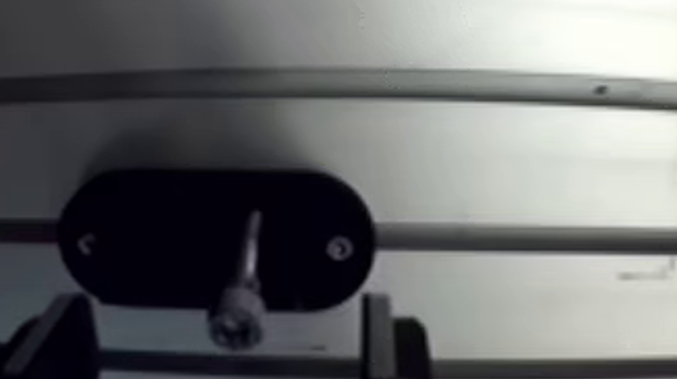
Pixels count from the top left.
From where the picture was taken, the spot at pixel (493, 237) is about 0.26 meters away.
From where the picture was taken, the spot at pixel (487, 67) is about 0.24 meters away.
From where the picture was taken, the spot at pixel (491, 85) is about 0.24 meters away.
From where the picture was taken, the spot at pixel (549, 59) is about 0.23 meters away.
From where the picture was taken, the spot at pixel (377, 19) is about 0.23 meters away.
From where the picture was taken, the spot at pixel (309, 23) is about 0.24 meters away.
